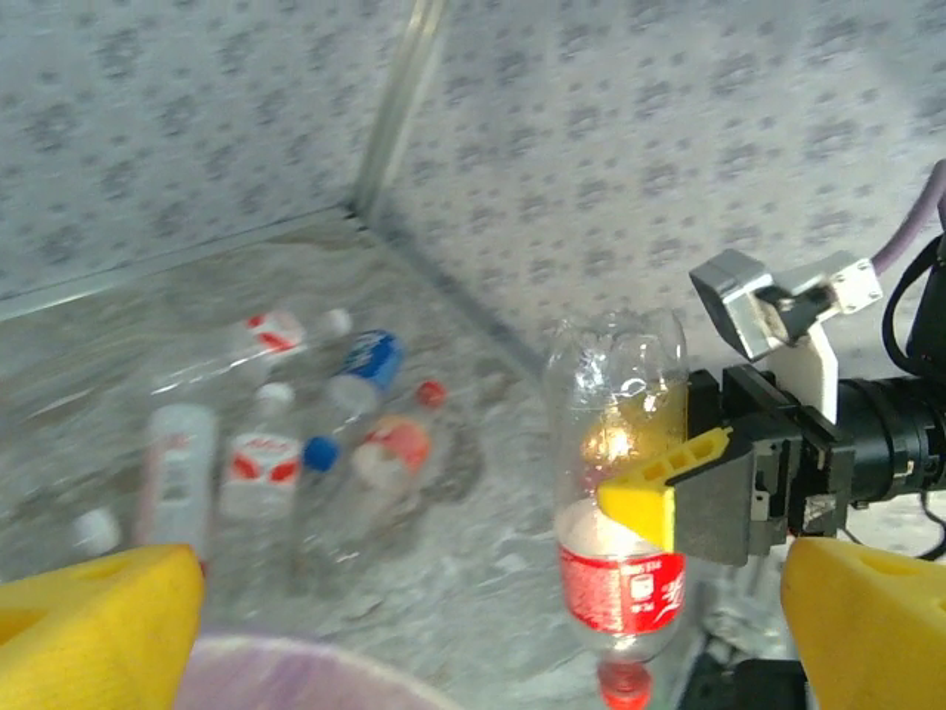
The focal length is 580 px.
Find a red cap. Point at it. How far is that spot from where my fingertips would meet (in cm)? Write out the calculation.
Where the fingertips would meet: at (488, 574), depth ≈ 9.3 cm
Red cap: at (625, 681), depth ≈ 31.4 cm
Forward = object depth - fingertip depth = 31.4 - 9.3 = 22.1 cm
Right of the fingertips ≈ 7.8 cm
Down from the fingertips ≈ 14.2 cm
Total distance = √(forward² + right² + down²) = √(22.1² + 7.8² + 14.2²) = 27.4 cm
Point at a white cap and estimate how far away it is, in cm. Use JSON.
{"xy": [96, 533], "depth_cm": 41.5}
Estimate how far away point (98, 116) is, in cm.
52.0
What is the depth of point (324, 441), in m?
0.55
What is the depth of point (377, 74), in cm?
76.6
